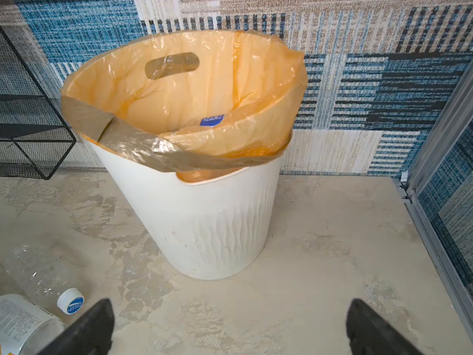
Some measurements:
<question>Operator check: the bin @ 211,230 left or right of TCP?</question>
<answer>left</answer>
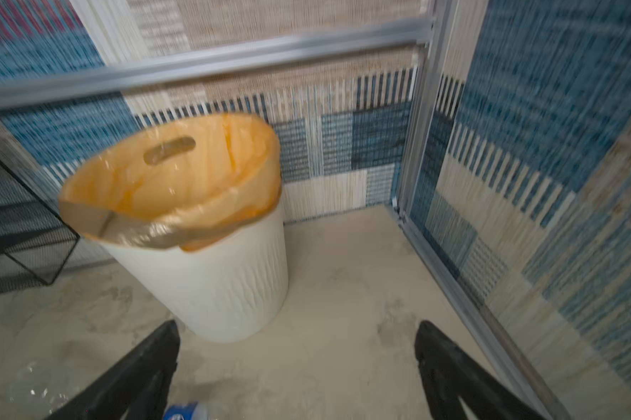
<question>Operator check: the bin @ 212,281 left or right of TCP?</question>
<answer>left</answer>
